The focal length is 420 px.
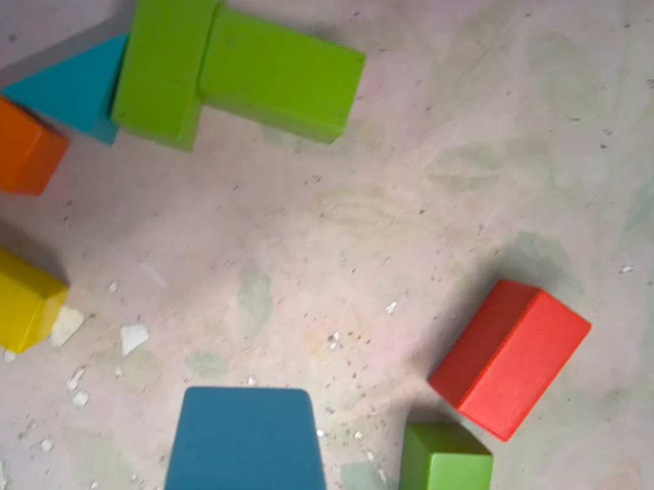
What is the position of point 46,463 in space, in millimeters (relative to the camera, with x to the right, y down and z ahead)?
(-143, 105, 188)

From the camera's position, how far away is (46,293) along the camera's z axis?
0.529ft

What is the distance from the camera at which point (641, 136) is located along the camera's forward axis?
228 millimetres

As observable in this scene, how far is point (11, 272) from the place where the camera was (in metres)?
0.156

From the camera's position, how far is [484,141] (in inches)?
8.42

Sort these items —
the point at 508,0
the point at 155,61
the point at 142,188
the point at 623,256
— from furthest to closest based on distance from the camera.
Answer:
1. the point at 623,256
2. the point at 508,0
3. the point at 142,188
4. the point at 155,61

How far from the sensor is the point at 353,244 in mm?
207

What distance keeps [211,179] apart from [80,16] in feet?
0.284

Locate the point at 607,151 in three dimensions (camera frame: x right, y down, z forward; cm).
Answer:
(12.4, -3.9, 22.5)

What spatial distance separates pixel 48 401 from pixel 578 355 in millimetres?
266

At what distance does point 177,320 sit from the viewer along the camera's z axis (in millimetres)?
194

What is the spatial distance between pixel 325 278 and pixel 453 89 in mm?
98

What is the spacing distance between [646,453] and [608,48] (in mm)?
189

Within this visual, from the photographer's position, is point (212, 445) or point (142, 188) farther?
point (142, 188)

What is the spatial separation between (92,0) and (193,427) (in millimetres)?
182

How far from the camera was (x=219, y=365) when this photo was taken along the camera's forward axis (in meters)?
0.200

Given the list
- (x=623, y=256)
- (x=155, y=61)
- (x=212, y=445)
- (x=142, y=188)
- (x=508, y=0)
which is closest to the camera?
(x=212, y=445)

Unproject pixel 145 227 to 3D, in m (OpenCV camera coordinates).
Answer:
(-0.086, -0.007, 0.187)

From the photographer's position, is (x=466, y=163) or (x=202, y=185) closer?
(x=202, y=185)

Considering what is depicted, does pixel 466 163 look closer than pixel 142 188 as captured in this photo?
No

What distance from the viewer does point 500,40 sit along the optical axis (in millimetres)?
210

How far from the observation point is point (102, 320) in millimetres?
187

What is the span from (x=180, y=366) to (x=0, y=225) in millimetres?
106
